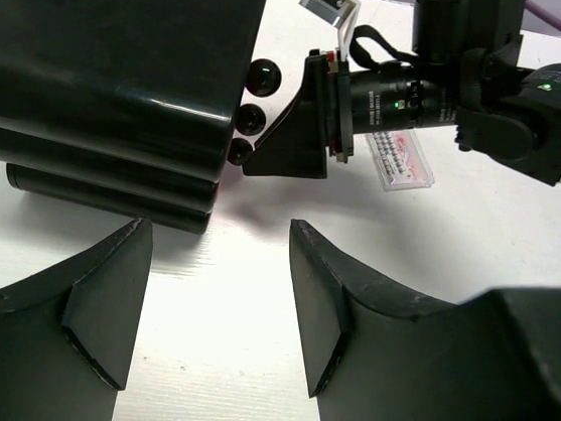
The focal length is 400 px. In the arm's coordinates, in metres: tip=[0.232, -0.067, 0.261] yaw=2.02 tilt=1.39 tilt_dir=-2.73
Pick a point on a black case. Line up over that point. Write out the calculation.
Black case: pixel (105, 52)
Spot straight below the gripper: (175, 328)
Gap right in the image ≈ -0.070 m
Gap up in the image ≈ 0.148 m
Image right, in the arm's axes = (cos(yaw), sin(yaw)) = (cos(2.02), sin(2.02)) = (-0.434, 0.901)
Image up, in the arm's axes = (-sin(yaw), cos(yaw)) = (-0.901, -0.434)
Move = gap right × image right + gap up × image up = -0.070 × (-0.434, 0.901) + 0.148 × (-0.901, -0.434) = (-0.103, -0.127) m
Goal = tip + move = (0.232, -0.067) + (-0.103, -0.127) = (0.129, -0.194) m
Distance to move = √((-0.103)² + (-0.127)²) = 0.164 m
Lined up already (within 0.02 m)? 0.164 ≥ 0.02, so no
